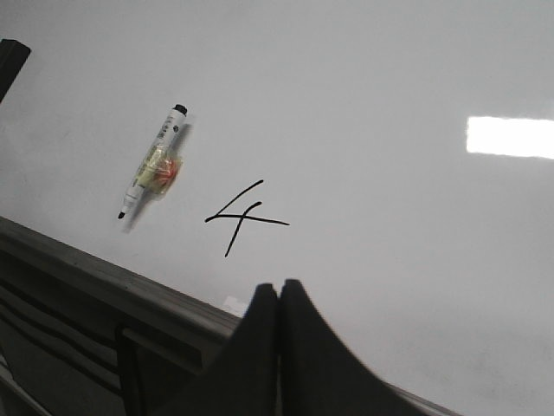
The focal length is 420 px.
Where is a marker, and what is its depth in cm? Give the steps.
Pixel: (174, 123)
Edges: (121, 218), (183, 106)
Size in pixels = √((183 - 121)² + (218 - 106)²) = 128 px
True size ≈ 13.3 cm
Distance from the camera = focal length × true size / size in pixels = 420 × 13.3 / 128 = 43.6 cm
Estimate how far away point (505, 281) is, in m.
0.269
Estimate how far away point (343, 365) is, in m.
0.075
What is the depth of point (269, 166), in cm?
38.8
